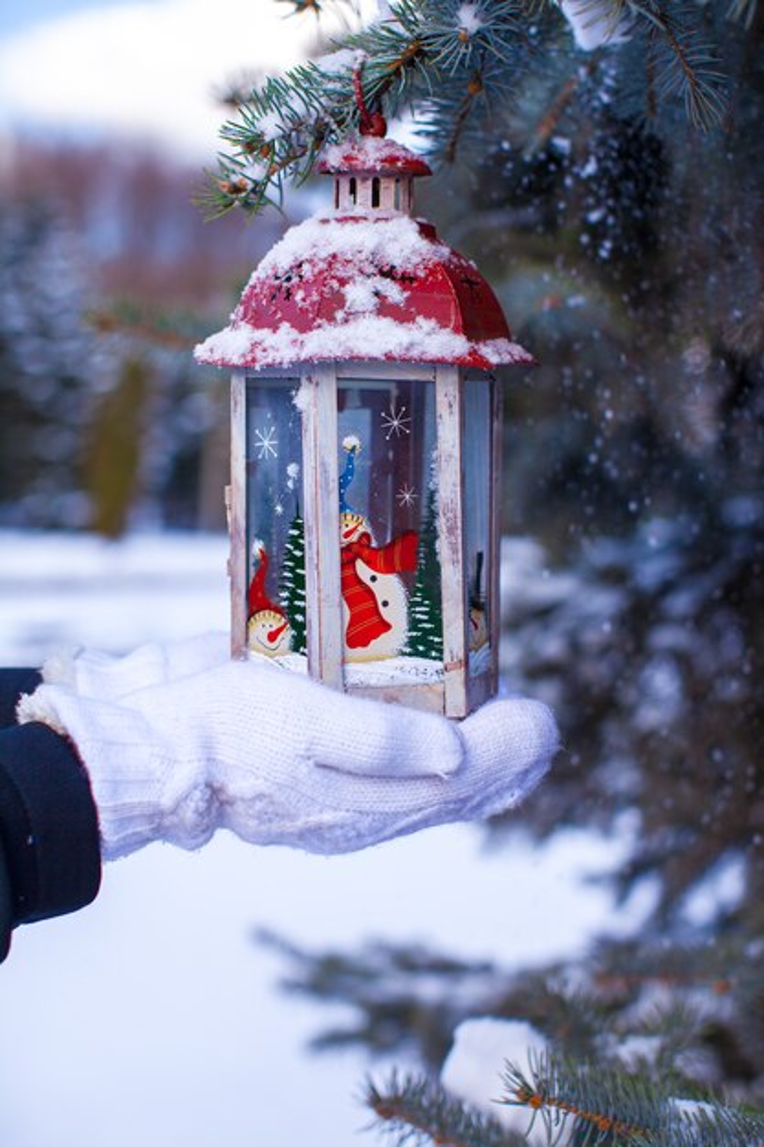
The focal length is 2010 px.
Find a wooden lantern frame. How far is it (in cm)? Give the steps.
Position in the image: (327, 526)
Opposite edges: (330, 365), (429, 710)
Span in the image = √((429 − 330)² + (710 − 365)²) = 359 px
Physical span ≈ 16.1 cm
Depth = focal length × physical span ÷ span in the image = 2010 × 16.1 ÷ 359 = 90.1 cm
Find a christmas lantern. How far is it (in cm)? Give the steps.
Position in the image: (367, 447)
Opposite edges: (372, 118), (378, 695)
Span in the image = √((378 − 372)² + (695 − 118)²) = 577 px
Physical span ≈ 26.1 cm
Depth = focal length × physical span ÷ span in the image = 2010 × 26.1 ÷ 577 = 90.9 cm
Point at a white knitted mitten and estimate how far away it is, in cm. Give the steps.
Position in the image: (290, 761)
Opposite edges: (22, 720), (546, 764)
Span in the image = √((546 − 22)² + (764 − 720)²) = 526 px
Physical span ≈ 22.8 cm
Depth = focal length × physical span ÷ span in the image = 2010 × 22.8 ÷ 526 = 87.1 cm
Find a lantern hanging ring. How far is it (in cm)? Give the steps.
Position in the image: (367, 116)
Opposite edges: (354, 68), (378, 136)
Span in the image = √((378 − 354)² + (136 − 68)²) = 72 px
Physical span ≈ 3.2 cm
Depth = focal length × physical span ÷ span in the image = 2010 × 3.2 ÷ 72 = 89.3 cm
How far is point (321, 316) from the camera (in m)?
0.873
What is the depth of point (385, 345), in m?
0.860
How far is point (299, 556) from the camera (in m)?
0.919
